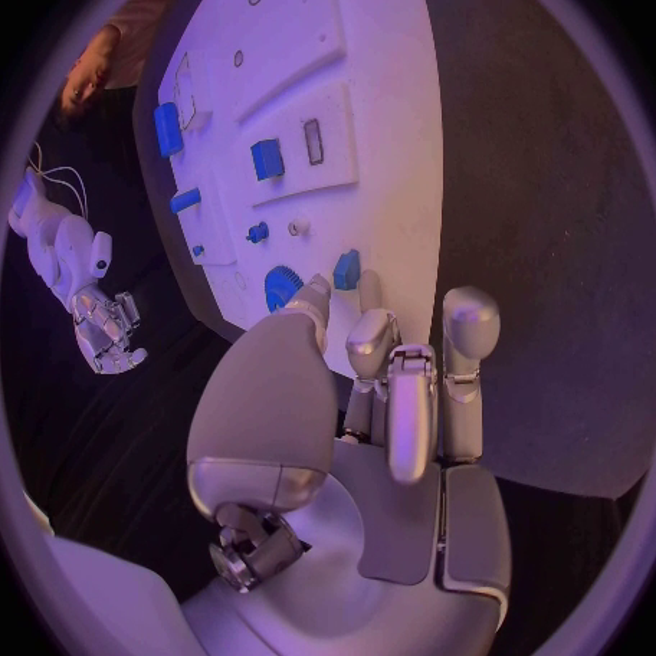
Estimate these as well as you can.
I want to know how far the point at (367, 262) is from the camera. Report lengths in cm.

14.0

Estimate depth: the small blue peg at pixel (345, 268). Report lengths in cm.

13.1

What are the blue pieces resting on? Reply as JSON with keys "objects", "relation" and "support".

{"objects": "blue pieces", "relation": "on", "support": "white table"}

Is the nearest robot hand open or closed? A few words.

Open, with nothing gripped.

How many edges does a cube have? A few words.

Twelve edges.

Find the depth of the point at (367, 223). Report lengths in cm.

12.4

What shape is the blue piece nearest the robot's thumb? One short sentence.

It is round with a toothed edge, like a gear.

